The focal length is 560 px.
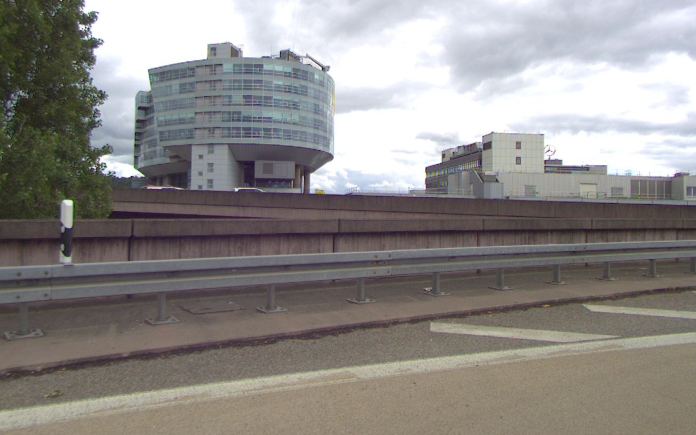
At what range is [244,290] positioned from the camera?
7.39 meters

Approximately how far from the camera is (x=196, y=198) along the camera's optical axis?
36.0 meters

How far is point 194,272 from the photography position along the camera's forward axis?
5630 millimetres

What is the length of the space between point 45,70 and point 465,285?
32.2 feet

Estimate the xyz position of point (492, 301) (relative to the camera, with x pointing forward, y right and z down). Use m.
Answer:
(7.58, 1.84, 1.04)

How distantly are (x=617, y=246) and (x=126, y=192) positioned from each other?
33102mm

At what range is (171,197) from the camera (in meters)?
36.3

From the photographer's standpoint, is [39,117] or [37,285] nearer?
[37,285]

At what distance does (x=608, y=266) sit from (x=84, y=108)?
12487 millimetres

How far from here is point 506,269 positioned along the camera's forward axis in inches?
416

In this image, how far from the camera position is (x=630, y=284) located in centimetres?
956

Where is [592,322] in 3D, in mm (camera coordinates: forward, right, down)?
(6936, 2804, 1159)

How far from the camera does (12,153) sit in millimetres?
11628

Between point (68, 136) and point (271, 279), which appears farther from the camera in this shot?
point (68, 136)

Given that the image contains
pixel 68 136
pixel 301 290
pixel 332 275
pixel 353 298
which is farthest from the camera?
pixel 68 136

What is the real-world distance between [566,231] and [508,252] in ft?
11.2

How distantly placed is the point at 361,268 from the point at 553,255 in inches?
145

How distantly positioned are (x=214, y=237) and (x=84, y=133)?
8812mm

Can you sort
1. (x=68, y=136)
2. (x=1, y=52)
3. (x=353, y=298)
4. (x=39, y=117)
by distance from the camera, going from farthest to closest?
(x=68, y=136), (x=39, y=117), (x=1, y=52), (x=353, y=298)

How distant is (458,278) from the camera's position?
940cm

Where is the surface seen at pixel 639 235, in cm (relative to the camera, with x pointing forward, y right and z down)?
(1269, 612, 34)

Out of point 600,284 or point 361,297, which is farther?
point 600,284

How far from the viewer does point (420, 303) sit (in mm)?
7180
